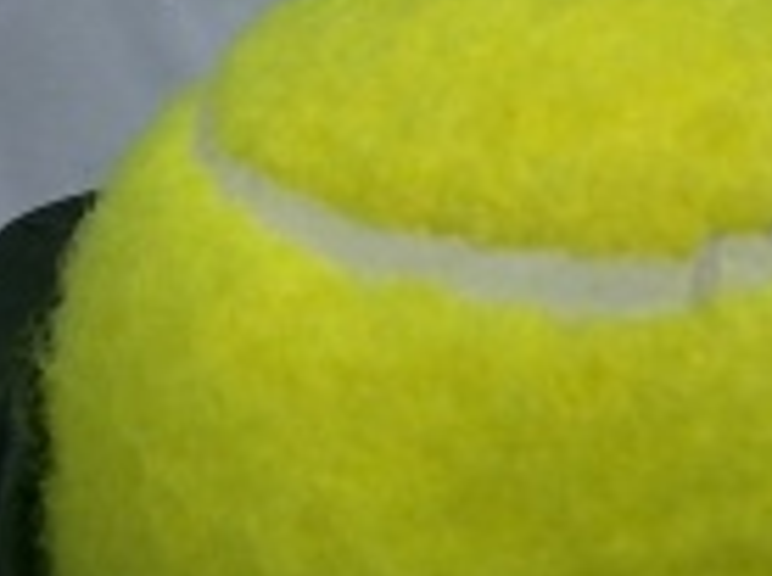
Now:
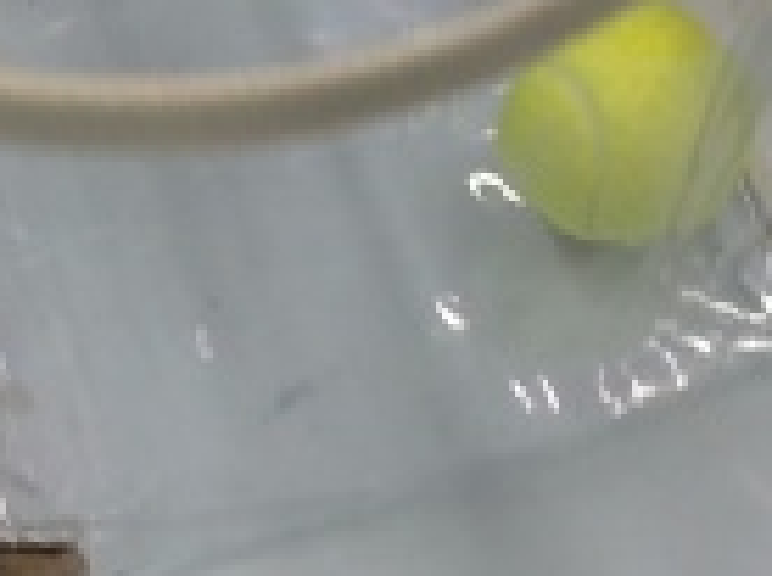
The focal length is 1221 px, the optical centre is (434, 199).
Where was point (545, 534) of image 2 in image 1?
hidden
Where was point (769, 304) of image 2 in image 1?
hidden
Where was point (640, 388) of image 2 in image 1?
hidden
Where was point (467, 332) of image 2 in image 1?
hidden
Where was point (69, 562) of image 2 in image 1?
out of view
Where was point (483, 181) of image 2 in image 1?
hidden
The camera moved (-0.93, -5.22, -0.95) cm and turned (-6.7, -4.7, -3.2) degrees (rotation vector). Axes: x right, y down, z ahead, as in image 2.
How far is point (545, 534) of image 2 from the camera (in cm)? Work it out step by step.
In image 1: hidden, so can't triangulate
Depth by eye ≈ 31.8 cm
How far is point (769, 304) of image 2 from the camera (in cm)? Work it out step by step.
In image 1: hidden, so can't triangulate
Depth by eye ≈ 35.7 cm
